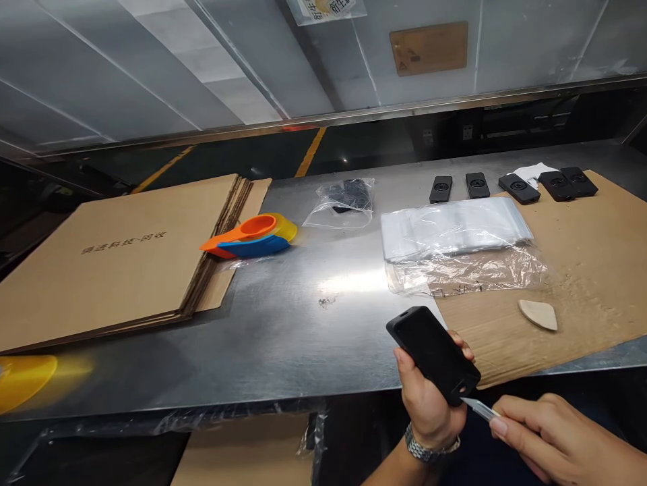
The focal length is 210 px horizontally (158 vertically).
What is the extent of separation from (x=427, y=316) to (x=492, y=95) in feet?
2.061

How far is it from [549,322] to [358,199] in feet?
1.626

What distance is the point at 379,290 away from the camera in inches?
16.30

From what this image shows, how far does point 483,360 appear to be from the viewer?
0.251 metres

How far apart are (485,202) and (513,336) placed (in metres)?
0.357

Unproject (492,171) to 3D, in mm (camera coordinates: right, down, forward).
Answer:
(423, -262, 455)

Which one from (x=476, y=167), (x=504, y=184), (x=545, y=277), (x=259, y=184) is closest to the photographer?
(x=545, y=277)

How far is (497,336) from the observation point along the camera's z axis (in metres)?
0.256

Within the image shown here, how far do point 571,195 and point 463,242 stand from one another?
30.2 centimetres

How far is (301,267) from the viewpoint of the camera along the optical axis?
547mm

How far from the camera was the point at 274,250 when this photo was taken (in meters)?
0.600

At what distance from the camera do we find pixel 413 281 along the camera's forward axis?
0.383m

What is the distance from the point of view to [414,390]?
182 mm

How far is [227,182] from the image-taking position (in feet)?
2.765

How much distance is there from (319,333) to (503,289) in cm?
34.0

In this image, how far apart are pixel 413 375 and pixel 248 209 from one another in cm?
71.7

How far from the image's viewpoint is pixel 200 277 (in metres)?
0.623

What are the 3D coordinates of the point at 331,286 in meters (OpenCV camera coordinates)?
(0.017, 0.115, 0.473)

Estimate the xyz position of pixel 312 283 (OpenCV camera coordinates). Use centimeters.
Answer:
(-1.8, 11.0, 50.2)

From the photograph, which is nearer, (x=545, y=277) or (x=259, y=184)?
(x=545, y=277)

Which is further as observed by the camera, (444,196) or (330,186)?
(330,186)

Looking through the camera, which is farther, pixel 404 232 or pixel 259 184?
pixel 259 184

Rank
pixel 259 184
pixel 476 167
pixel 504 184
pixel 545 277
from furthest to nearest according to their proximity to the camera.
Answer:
1. pixel 259 184
2. pixel 476 167
3. pixel 504 184
4. pixel 545 277
